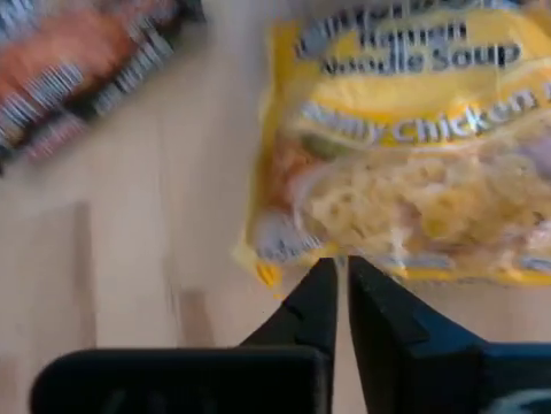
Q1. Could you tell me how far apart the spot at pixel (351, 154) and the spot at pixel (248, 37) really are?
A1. 10.8 centimeters or so.

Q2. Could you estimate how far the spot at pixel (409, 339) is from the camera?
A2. Its depth is about 5.8 centimeters.

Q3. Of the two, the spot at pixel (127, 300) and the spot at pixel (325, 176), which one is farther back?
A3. That's the spot at pixel (127, 300).

